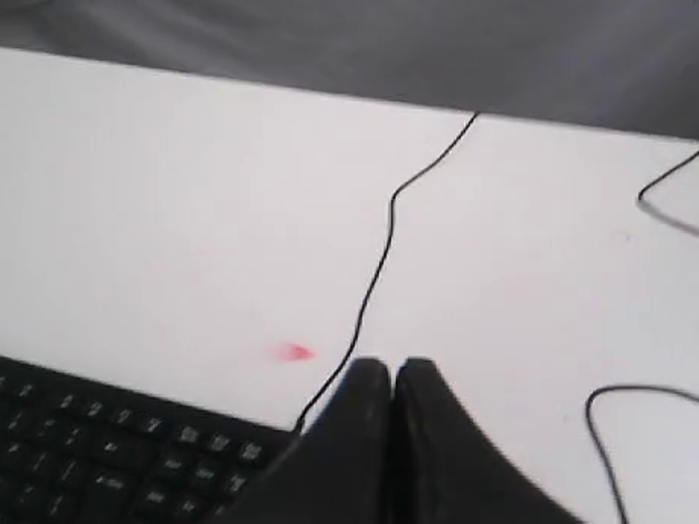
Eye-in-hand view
Verify: point column 184, row 397 has smaller depth from the camera than point column 6, row 11. Return JSON. Answer: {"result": true}
Depth to point column 372, row 486, please. In centimeters, please. Return JSON. Answer: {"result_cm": 7.8}
Give the depth of point column 405, row 314 relative to the camera. In centimeters, please. Return JSON. Answer: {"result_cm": 51.1}
please estimate depth for point column 681, row 473
In centimeters, please. Return JSON. Answer: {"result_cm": 41.5}
Tell me the distance from the viewpoint to point column 205, row 67. In centimeters, please. Return JSON. Answer: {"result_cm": 137.3}
Compute the norm of the vector from point column 357, row 137 to point column 184, row 397. In centimeters, please. Return JSON. Answer: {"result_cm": 28.4}
What's the range from the camera to point column 357, row 137? In centimeters, please. Return JSON. Answer: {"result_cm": 65.3}
